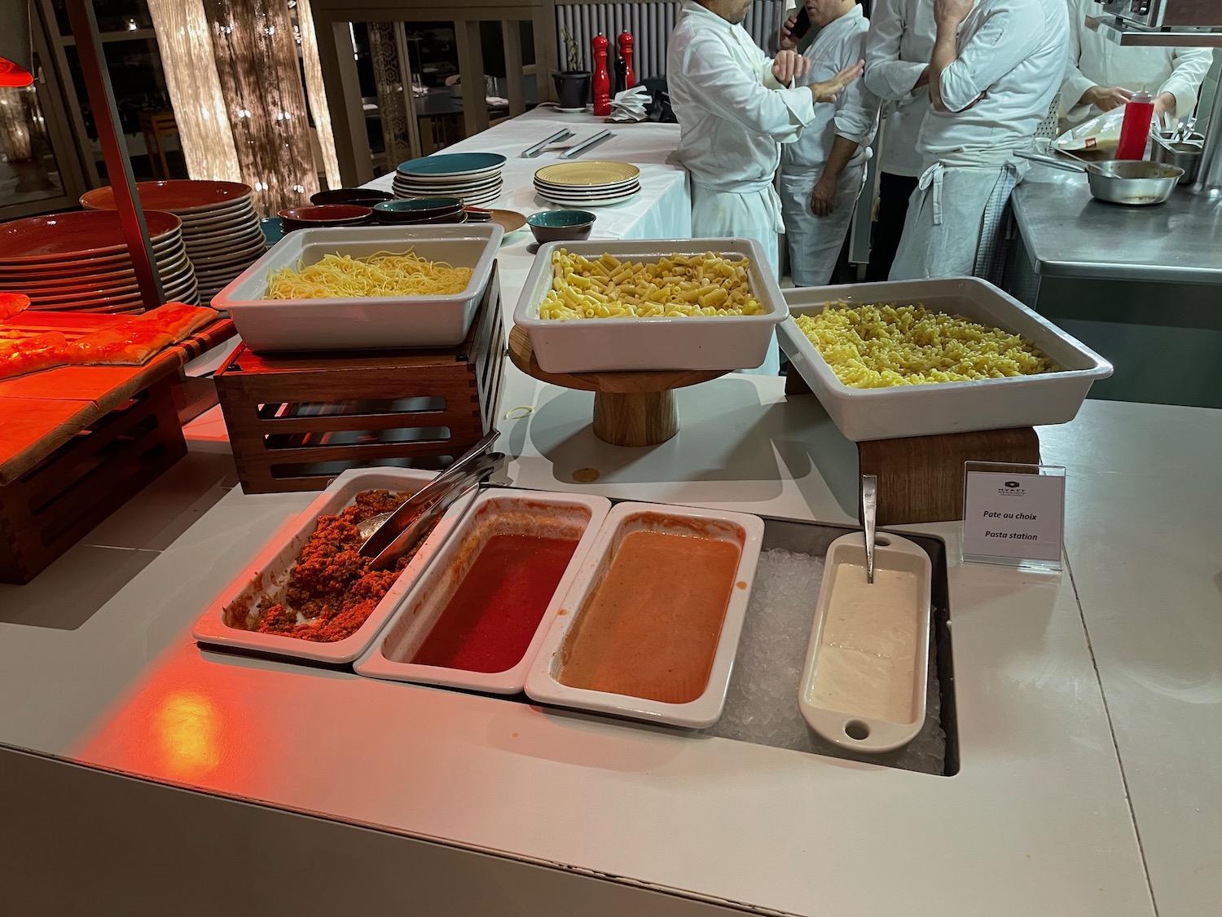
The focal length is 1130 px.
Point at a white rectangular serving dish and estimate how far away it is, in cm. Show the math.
Position in the image: (946, 395)
Edges: (782, 349), (1105, 378)
Apparent size = sqrt((1105 - 782)^2 + (378 - 349)^2) = 324 px
Real size ≈ 34.4 cm
Distance from the camera = focal length * real size / apparent size = 1130 * 34.4 / 324 = 120.0 cm
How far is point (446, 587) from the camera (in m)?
1.180
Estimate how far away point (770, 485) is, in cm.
131.8
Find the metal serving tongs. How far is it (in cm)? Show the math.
Position in the image: (425, 504)
Edges: (362, 557), (500, 434)
Apparent size = sqrt((500 - 362)^2 + (557 - 434)^2) = 185 px
Real size ≈ 20.1 cm
Distance from the camera = focal length * real size / apparent size = 1130 * 20.1 / 185 = 122.8 cm
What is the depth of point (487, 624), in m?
1.141
